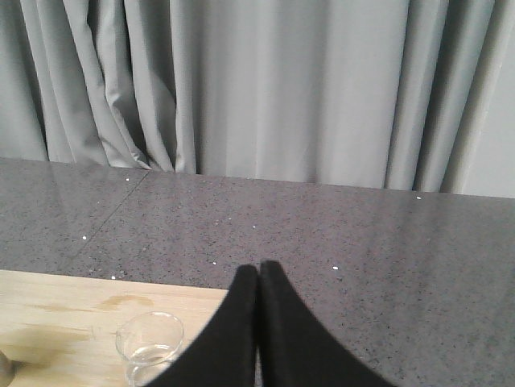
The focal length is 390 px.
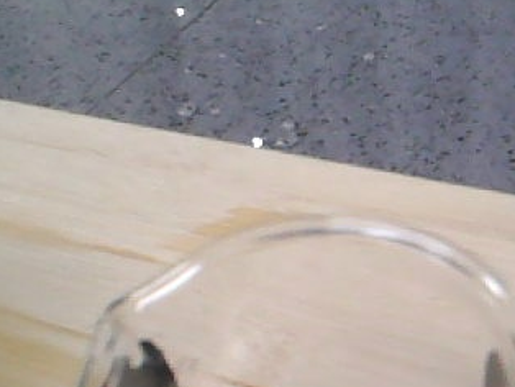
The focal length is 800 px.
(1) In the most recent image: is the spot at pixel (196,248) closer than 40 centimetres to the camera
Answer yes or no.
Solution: Yes.
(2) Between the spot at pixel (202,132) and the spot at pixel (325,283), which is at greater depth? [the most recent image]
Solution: The spot at pixel (202,132).
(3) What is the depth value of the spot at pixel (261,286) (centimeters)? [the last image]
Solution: Approx. 10.5 centimetres.
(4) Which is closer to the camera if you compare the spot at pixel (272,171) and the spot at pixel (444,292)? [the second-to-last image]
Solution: The spot at pixel (444,292).
